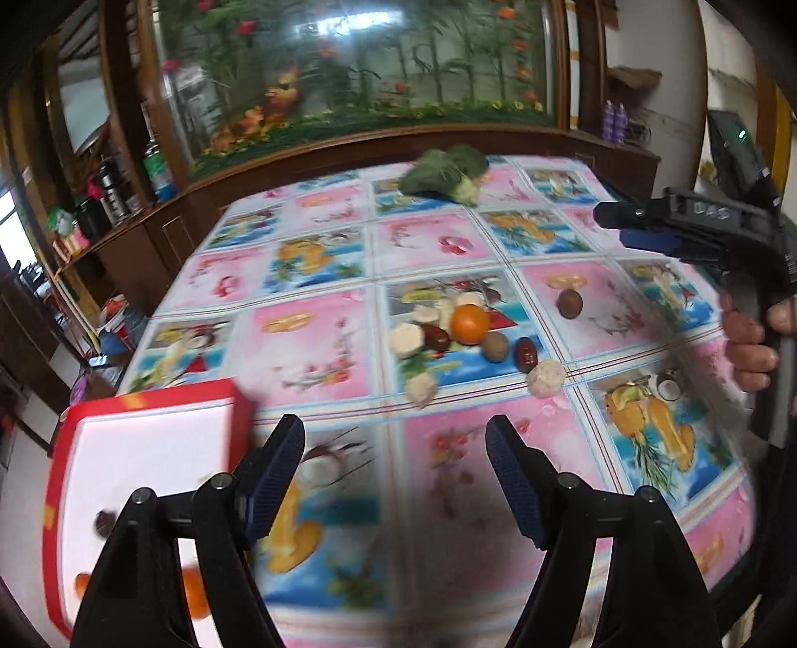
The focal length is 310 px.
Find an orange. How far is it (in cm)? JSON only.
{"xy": [468, 320], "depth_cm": 23.0}
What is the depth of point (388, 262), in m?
0.337
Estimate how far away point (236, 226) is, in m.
0.472
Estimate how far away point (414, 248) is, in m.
0.352
